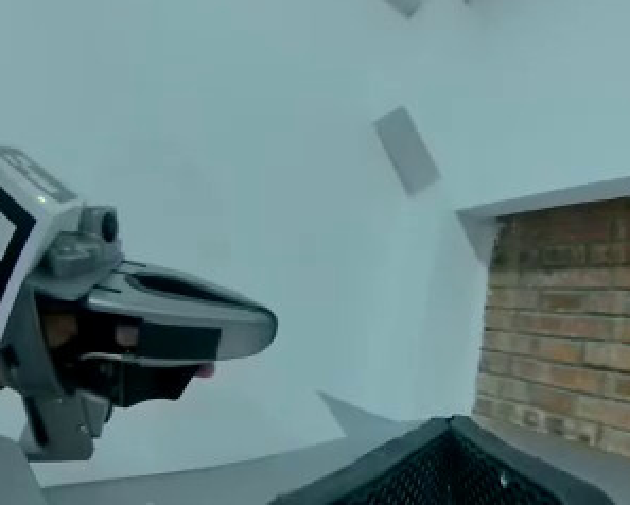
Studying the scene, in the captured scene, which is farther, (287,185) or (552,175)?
(287,185)

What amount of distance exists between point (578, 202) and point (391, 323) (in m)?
0.587

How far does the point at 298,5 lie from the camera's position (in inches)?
32.68

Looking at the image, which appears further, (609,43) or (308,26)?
(308,26)

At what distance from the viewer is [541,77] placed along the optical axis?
0.591 metres

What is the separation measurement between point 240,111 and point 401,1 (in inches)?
27.49

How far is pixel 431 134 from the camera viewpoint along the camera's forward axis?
775mm

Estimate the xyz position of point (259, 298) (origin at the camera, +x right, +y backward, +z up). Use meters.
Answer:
(-0.127, -0.765, -0.102)

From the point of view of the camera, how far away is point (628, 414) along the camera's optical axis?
0.365 m

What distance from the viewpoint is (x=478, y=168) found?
73.4cm

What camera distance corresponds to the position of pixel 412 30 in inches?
36.21

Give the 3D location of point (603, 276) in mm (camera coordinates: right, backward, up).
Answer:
(597, -488, -51)

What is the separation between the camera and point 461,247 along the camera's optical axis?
0.790m

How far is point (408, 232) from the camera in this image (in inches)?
34.60

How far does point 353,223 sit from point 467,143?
1.287 ft

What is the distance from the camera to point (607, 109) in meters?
0.419

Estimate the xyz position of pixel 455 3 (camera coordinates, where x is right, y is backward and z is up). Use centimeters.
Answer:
(38.4, -83.7, 83.8)

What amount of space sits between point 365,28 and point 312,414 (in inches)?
44.04

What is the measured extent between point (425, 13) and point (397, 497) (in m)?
1.214

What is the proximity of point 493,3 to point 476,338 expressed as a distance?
115.2 cm

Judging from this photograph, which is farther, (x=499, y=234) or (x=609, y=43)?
(x=499, y=234)
